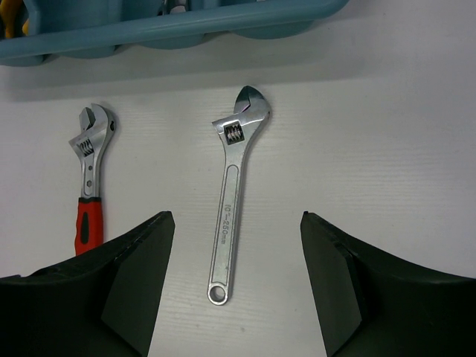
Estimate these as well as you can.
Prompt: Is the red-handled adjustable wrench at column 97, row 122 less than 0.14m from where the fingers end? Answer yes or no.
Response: No.

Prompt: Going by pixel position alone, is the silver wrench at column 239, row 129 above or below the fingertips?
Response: Above.

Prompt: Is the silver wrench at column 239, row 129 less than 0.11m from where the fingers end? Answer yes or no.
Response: No.

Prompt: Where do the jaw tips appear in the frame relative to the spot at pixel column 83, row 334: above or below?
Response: Above.

